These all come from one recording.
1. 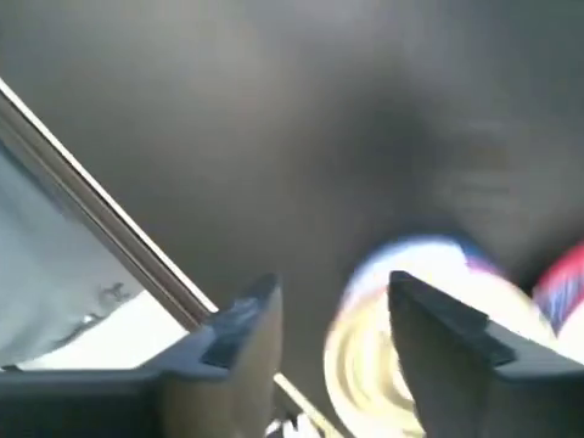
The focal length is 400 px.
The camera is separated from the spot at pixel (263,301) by three inches.
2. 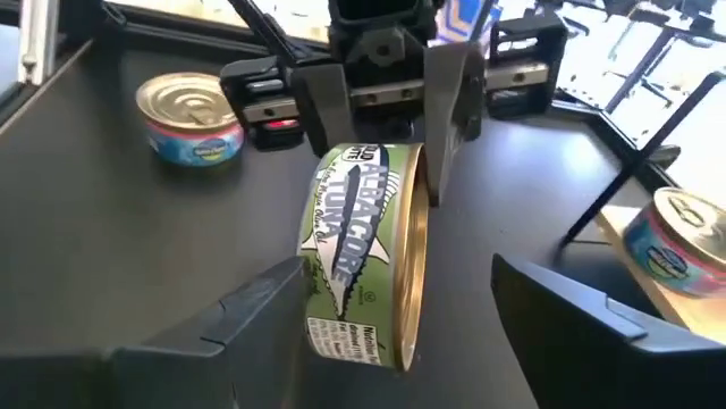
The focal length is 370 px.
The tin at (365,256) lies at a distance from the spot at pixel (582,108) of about twenty-four inches.
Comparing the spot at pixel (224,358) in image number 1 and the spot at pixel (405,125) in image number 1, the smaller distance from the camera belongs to the spot at pixel (224,358) in image number 1.
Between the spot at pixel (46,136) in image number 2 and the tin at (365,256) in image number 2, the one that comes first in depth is the tin at (365,256) in image number 2.
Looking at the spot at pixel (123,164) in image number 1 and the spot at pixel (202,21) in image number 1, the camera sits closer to the spot at pixel (202,21) in image number 1.
